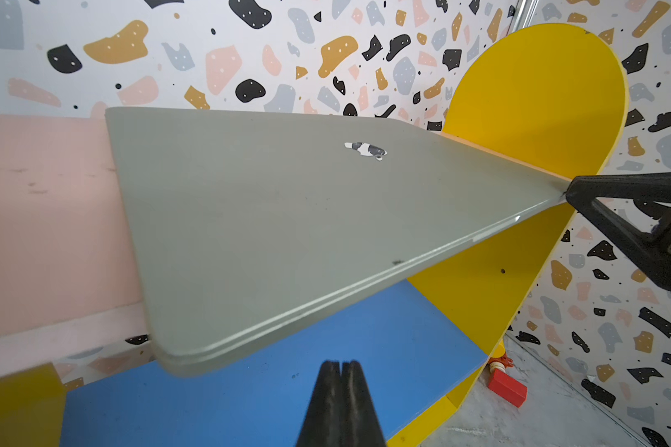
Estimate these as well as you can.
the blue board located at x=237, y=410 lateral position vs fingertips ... 5 inches left.
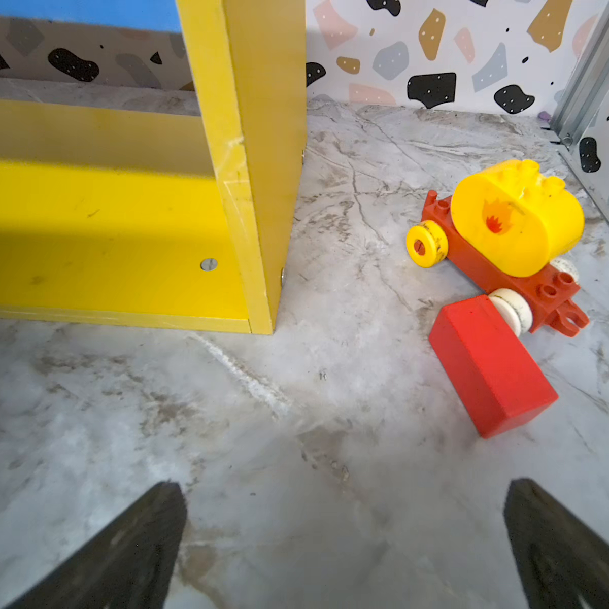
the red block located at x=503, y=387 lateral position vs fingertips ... 3 inches right.
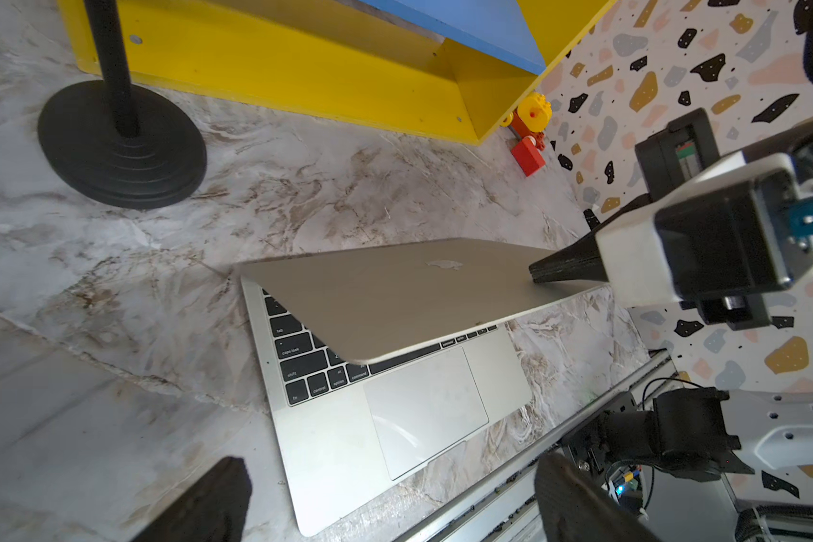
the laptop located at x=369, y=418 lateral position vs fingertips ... 1 inch left.
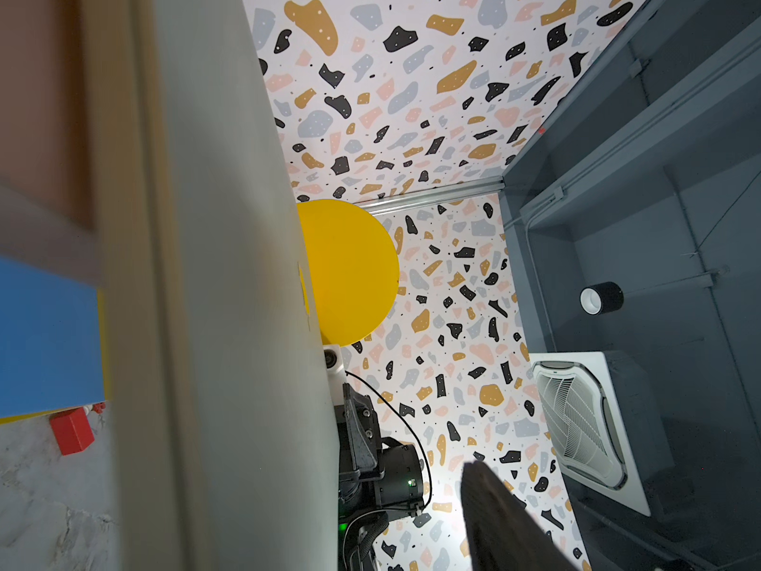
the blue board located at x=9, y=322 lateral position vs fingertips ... 13 inches left.
